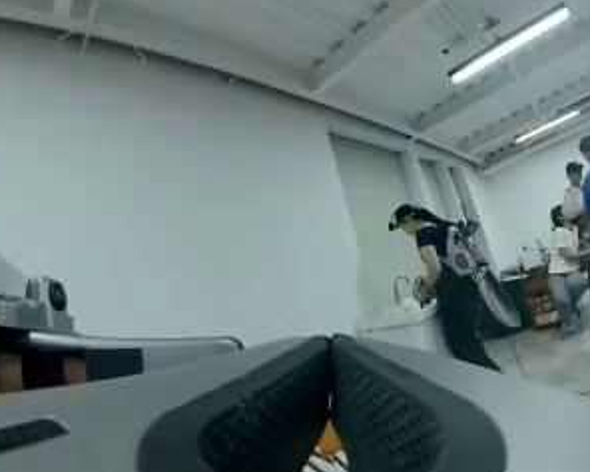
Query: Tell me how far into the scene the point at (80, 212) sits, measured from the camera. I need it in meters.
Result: 1.35 m
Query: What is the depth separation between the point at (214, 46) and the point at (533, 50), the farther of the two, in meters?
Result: 0.57 m
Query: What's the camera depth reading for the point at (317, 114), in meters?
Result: 2.82 m
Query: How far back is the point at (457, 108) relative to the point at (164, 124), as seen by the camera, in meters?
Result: 1.60 m
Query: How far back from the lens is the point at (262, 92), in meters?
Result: 2.40 m
